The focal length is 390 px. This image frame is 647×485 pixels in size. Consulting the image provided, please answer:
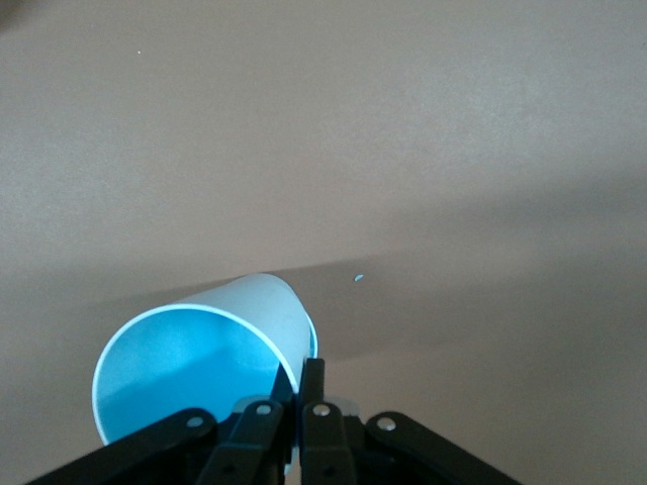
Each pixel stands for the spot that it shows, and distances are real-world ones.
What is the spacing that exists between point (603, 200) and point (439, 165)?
137 millimetres

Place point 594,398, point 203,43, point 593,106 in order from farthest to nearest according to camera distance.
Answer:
1. point 594,398
2. point 593,106
3. point 203,43

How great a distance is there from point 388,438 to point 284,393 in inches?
1.67

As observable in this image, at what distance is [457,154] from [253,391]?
218 mm

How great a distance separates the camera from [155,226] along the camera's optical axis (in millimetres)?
282

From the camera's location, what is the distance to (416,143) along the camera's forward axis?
0.948 feet

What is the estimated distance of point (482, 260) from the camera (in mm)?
305

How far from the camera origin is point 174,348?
171 millimetres

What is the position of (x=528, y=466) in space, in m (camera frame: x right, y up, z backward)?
(0.173, -0.189, -0.333)

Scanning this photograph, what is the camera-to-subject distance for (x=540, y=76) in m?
0.29

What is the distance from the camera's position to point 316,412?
119 millimetres

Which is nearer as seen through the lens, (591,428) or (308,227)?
(308,227)

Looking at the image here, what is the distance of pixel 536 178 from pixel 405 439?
0.859 ft

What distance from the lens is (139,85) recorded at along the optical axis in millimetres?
269

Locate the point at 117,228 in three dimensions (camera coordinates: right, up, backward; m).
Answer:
(-0.150, 0.013, -0.281)

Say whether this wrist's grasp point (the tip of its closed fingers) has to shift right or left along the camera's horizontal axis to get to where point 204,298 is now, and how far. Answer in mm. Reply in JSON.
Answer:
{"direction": "left", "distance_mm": 40}

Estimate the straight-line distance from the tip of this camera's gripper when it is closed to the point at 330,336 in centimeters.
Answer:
14.0

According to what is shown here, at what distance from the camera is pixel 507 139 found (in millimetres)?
294

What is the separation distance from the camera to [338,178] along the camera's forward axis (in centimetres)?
28.8

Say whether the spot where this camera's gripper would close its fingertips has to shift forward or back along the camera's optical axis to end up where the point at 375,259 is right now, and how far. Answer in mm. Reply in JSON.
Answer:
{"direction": "forward", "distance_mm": 134}

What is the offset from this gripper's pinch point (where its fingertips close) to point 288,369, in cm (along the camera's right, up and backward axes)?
(-0.3, 1.9, 2.6)

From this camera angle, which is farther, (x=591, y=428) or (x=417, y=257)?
(x=591, y=428)

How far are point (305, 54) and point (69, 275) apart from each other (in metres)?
0.23

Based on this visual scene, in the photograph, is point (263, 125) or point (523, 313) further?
point (523, 313)

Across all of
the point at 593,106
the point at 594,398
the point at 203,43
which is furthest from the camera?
the point at 594,398

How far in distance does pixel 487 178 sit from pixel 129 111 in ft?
0.87

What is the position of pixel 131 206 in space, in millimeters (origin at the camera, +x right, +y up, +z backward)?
(-140, 29, -279)
